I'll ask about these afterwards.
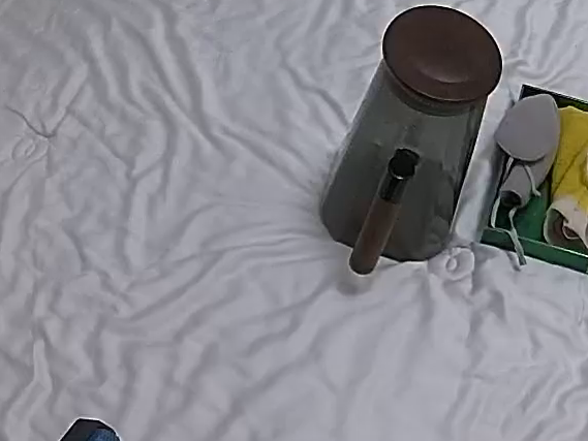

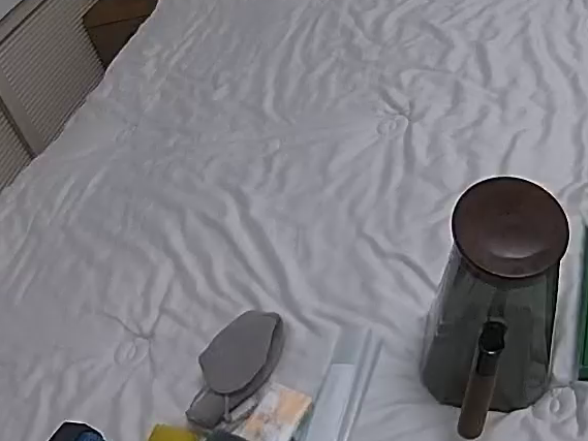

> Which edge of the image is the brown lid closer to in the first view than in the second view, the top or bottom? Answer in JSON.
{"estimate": "top"}
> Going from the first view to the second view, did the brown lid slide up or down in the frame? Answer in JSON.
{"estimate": "down"}
